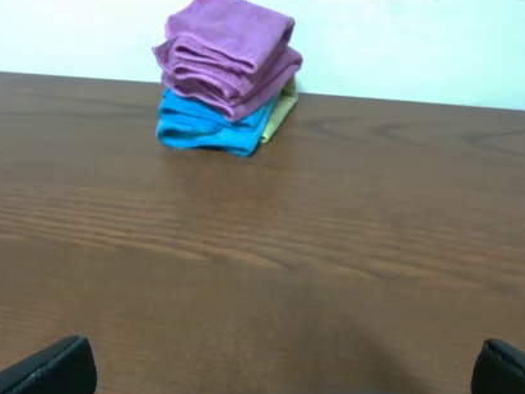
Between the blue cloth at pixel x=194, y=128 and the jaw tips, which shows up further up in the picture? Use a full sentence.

In the picture, the blue cloth at pixel x=194, y=128 appears further up.

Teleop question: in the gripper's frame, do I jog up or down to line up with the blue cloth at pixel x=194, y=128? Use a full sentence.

To aim directly at the blue cloth at pixel x=194, y=128, the end effector must shift, in its own frame, down.

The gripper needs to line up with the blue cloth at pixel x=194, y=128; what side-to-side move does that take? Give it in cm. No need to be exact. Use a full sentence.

Laterally, the blue cloth at pixel x=194, y=128 lies away from the gripper tips by 9 centimeters left.

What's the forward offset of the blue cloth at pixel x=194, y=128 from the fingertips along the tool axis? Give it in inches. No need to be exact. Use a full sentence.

Counting only the direction the gripper points, the blue cloth at pixel x=194, y=128 is ahead of the jaw tips by 15 inches.

